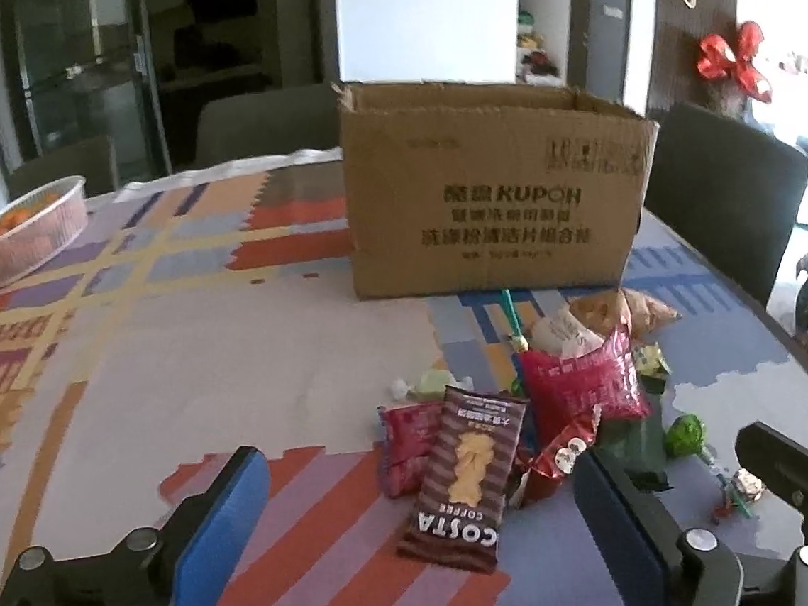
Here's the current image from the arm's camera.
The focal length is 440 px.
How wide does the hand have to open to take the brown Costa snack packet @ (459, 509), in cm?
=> 3.9 centimetres
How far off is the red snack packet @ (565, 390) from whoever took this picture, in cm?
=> 21.9 centimetres
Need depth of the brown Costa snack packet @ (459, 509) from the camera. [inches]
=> 7.5 inches
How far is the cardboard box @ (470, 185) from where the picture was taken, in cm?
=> 28.5 centimetres
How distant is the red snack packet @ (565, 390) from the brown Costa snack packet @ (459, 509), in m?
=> 0.083 metres
